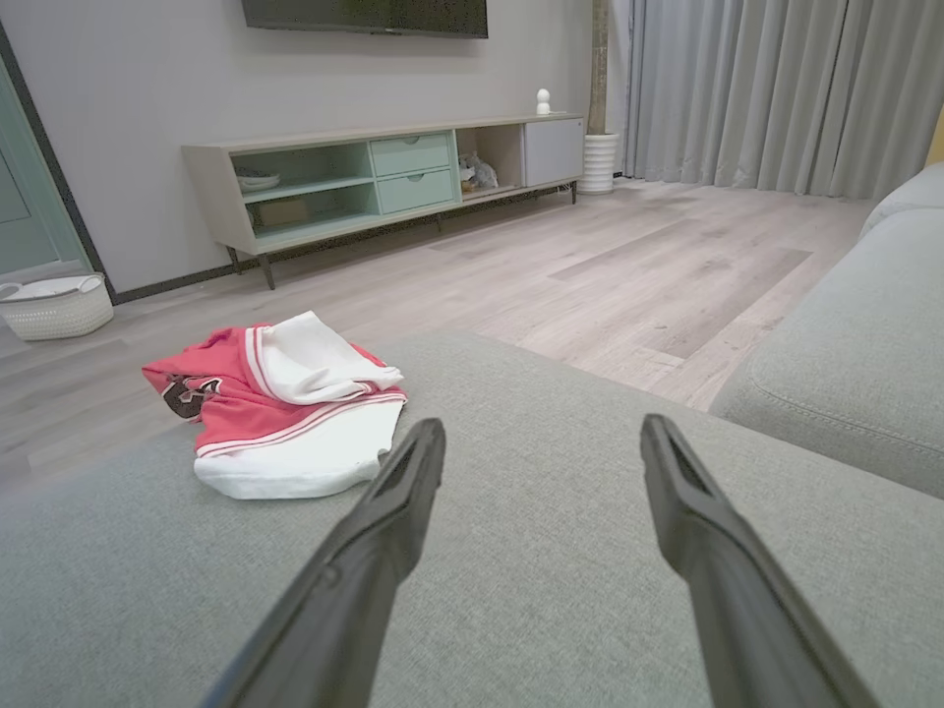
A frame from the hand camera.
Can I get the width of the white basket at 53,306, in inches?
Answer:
About 7.8 in.
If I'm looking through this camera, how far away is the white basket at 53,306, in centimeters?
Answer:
Around 151.0 cm.
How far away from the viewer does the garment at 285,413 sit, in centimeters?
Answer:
40.8 cm, roughly.
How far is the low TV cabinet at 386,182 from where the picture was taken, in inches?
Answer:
Close to 81.3 in.
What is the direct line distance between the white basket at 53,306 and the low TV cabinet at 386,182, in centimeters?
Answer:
It comes to 124.3 cm.
